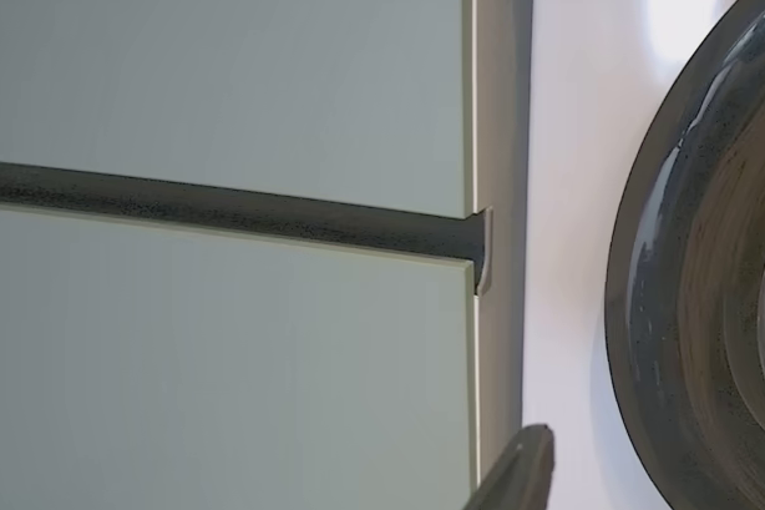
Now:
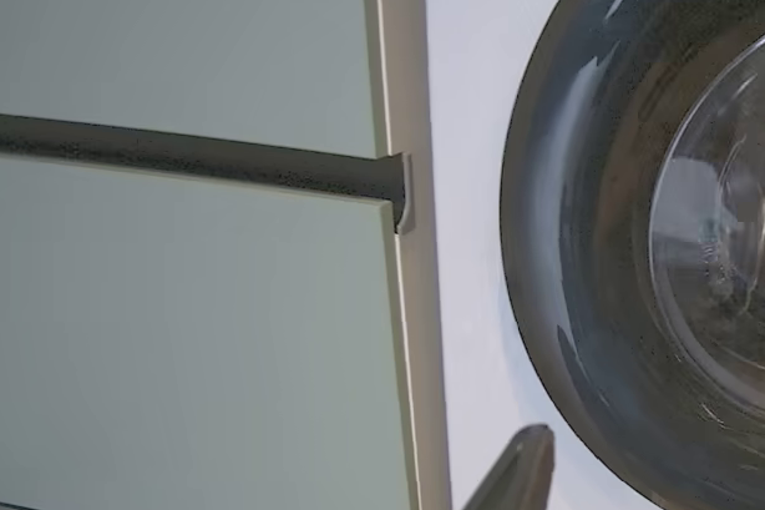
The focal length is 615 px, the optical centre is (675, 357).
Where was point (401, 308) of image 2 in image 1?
[478, 374]
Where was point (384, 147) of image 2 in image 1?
[470, 206]
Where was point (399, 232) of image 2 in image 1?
[478, 293]
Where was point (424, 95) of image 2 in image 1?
[520, 151]
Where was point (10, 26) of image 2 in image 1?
[45, 71]
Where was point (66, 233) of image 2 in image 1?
[101, 297]
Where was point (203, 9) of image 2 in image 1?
[276, 56]
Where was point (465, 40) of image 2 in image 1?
[572, 94]
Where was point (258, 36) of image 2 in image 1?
[338, 87]
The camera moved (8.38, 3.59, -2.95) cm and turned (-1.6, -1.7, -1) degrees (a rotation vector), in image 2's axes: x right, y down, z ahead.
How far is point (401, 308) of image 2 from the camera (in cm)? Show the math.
In image 1: (478, 374)
Lens distortion: small
With the camera's turn undone = (478, 374) rotated by (1.6, 1.7, 1) degrees = (498, 353)
Shift in x = 498 − 401 = 97 px
Pixels from centre = 498 − 675 = -177 px
Depth = (focal length × move right − pixels from centre × move ahead) / shift = (615 × 8.38 − (-177) × (-2.95)) / 97 = (5153.7 − 522.15) / 97 = 4631.55 / 97 = 47.7 cm
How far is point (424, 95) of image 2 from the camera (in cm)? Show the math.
In image 1: (520, 151)
Lens distortion: small
With the camera's turn undone = (520, 151) rotated by (1.6, 1.7, 1) degrees = (542, 131)
Shift in x = 542 − 424 = 118 px
Pixels from centre = 542 − 675 = -133 px
Depth = (focal length × move right − pixels from centre × move ahead) / shift = (615 × 8.38 − (-133) × (-2.95)) / 118 = (5153.7 − 392.35) / 118 = 4761.35 / 118 = 40.4 cm
